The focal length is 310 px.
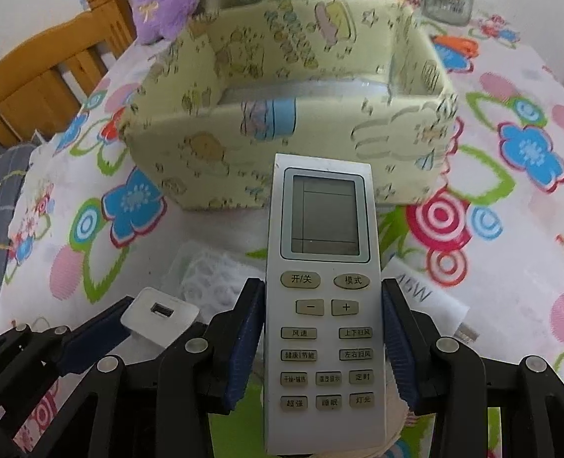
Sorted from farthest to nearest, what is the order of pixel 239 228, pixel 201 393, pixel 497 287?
pixel 239 228 > pixel 497 287 > pixel 201 393

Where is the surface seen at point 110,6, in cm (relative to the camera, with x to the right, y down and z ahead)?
(-36.0, -42.3, 41.3)

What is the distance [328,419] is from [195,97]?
0.806 ft

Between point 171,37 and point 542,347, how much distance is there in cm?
62.3

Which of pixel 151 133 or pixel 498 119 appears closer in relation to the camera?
pixel 151 133

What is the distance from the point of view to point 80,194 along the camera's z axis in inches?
11.37

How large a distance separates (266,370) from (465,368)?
0.06 metres

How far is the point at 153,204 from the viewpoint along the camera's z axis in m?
0.26

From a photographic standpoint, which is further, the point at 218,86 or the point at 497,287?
the point at 218,86

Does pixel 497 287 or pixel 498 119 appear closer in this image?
pixel 497 287

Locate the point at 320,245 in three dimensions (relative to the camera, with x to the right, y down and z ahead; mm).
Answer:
(14, 6, 115)

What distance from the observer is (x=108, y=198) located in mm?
274

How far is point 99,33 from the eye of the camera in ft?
1.54

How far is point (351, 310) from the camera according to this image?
0.344 ft

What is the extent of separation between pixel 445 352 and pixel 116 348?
22.5 centimetres

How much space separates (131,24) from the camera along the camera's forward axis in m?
0.47

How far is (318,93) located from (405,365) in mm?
256

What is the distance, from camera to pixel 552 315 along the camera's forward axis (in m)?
0.14

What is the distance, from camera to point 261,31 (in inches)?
9.12

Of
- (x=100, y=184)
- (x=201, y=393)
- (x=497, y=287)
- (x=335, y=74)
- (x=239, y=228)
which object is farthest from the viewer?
(x=100, y=184)

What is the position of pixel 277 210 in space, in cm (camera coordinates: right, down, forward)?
(-0.2, -0.7, 12.0)

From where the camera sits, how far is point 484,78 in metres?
0.26

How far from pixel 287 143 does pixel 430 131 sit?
0.247 feet
